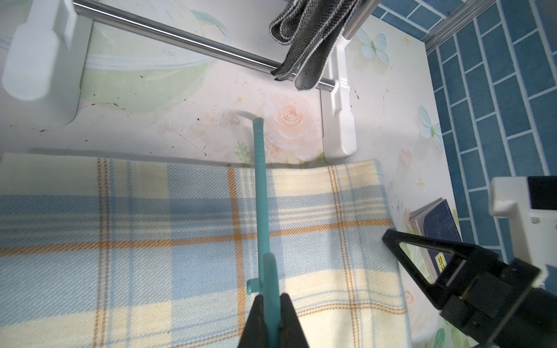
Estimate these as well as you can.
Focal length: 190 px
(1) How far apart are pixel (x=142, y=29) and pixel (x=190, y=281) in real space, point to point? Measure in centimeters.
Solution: 29 cm
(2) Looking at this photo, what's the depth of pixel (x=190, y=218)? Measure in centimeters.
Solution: 22 cm
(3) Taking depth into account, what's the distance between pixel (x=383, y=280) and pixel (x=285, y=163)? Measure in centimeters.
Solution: 20 cm
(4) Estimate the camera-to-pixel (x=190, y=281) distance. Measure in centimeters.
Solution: 21 cm
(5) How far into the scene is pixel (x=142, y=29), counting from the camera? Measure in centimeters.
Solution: 25 cm
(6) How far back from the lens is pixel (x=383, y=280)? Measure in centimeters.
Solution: 25 cm
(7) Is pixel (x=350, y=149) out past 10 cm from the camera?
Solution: yes
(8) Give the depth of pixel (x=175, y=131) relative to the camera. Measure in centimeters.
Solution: 25 cm
